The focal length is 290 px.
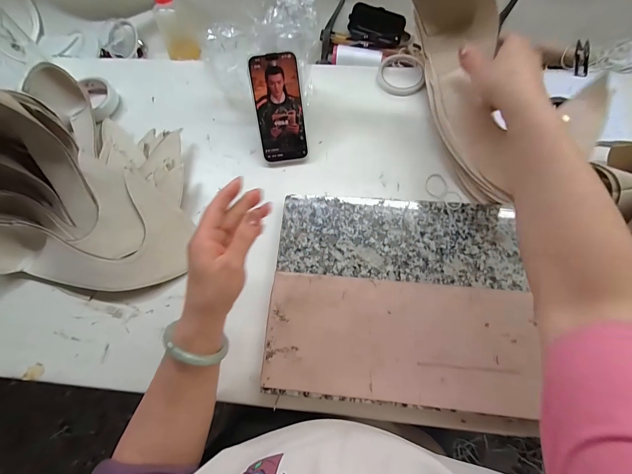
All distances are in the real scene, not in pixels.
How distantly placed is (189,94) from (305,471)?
0.626 m

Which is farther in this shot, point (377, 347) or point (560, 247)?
point (377, 347)

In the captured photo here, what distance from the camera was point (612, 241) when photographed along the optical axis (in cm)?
23.9

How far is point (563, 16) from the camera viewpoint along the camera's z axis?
1.724ft

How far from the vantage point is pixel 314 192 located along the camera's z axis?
476 mm

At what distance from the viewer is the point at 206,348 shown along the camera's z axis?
0.295 meters

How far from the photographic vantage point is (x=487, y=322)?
0.372 metres

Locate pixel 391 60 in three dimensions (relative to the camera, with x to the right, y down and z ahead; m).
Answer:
(0.148, -0.347, 0.565)

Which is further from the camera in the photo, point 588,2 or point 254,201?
point 588,2

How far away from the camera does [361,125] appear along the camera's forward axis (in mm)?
527

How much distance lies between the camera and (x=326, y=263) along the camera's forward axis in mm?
411

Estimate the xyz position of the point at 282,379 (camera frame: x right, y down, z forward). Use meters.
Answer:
(-0.042, 0.179, 0.359)

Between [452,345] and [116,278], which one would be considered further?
[116,278]

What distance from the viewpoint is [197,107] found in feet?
1.844

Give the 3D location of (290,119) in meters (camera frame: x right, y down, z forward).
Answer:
(-0.042, -0.194, 0.471)

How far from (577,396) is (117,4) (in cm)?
117.5

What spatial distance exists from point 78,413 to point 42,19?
1195mm

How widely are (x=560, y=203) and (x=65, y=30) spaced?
3.630 feet

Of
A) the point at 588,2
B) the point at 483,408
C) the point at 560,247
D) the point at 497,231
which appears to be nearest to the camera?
the point at 560,247

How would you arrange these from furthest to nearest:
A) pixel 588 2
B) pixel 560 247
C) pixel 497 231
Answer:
pixel 588 2, pixel 497 231, pixel 560 247

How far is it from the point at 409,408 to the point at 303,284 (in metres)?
0.199

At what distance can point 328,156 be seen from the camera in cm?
50.4

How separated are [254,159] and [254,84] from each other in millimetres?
120
